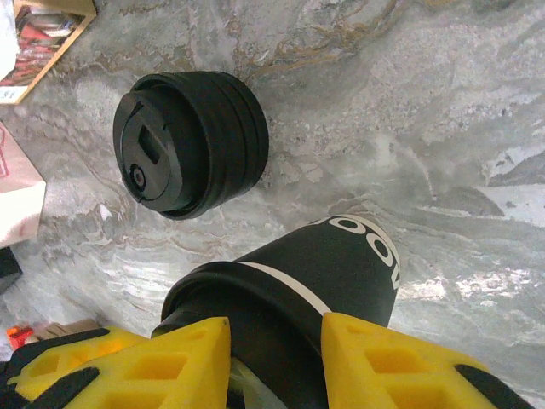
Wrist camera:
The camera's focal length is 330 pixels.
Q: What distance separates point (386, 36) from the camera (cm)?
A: The range from the camera to point (386, 36) is 16.3 centimetres.
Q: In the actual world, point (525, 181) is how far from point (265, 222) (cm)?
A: The actual distance between point (525, 181) and point (265, 222) is close to 15.2 centimetres.
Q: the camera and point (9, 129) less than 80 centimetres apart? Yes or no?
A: Yes
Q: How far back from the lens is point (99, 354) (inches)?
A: Measured from the camera, point (99, 354) is 6.0 inches away.
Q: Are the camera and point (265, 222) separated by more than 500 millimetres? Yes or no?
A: No
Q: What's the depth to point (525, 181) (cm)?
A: The depth of point (525, 181) is 14.9 centimetres.
